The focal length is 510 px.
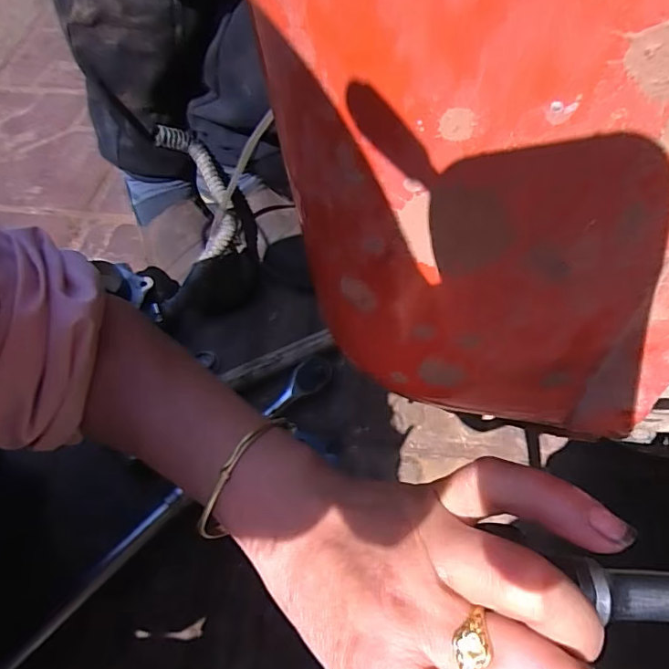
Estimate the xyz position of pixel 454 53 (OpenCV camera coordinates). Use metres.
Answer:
(0.020, -0.047, 0.086)

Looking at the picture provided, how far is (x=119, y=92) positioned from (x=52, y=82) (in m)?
0.573

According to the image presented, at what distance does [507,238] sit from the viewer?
0.118 m

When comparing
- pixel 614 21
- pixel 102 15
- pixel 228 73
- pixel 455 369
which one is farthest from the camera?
pixel 228 73

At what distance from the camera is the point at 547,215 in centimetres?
11.1

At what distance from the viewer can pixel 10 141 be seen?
0.913 meters

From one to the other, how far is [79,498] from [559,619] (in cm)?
55.7

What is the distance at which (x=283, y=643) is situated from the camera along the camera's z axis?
0.498 meters

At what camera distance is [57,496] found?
56.0 cm

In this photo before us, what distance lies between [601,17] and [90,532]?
615 millimetres

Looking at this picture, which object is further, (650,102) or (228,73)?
(228,73)

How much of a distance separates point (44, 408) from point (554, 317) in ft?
0.818

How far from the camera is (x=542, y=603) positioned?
133 mm

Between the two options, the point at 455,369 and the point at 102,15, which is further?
the point at 102,15

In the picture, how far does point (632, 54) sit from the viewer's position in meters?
0.082

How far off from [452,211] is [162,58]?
1.795 ft

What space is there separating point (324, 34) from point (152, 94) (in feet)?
1.913

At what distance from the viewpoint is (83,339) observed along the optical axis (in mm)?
264

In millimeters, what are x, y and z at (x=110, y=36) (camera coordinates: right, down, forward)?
(-226, -302, 521)

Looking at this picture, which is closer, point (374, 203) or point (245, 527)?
point (374, 203)

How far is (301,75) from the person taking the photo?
0.346 feet

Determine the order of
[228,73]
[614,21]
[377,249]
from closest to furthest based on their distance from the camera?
[614,21]
[377,249]
[228,73]

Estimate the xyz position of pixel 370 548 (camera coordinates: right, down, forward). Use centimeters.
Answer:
(1.2, 7.3, 17.4)
